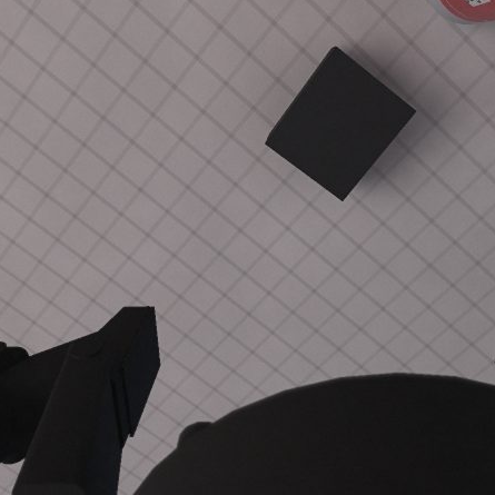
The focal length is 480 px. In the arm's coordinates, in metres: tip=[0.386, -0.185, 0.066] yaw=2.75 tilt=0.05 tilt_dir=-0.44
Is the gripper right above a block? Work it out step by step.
Block: pixel (339, 124)
Where the gripper would land: (312, 174)
Offset right in the image ~ 0.010 m
Offset up in the image ~ 0.028 m
Image right, in the arm's axes = (cos(yaw), sin(yaw)) = (cos(2.75), sin(2.75)) = (-0.924, 0.382)
Image up, in the arm's axes = (-sin(yaw), cos(yaw)) = (-0.382, -0.924)
Move = offset right * image right + offset up * image up = 0.010 * (-0.924, 0.382) + 0.028 * (-0.382, -0.924) = (-0.020, -0.022) m
New position = tip + move = (0.386, -0.185) + (-0.020, -0.022) = (0.366, -0.207) m
Distance to move = sqrt((-0.020)**2 + (-0.022)**2) = 0.030 m
Lined up (within 0.02 m)? 0.030 >= 0.02, so no
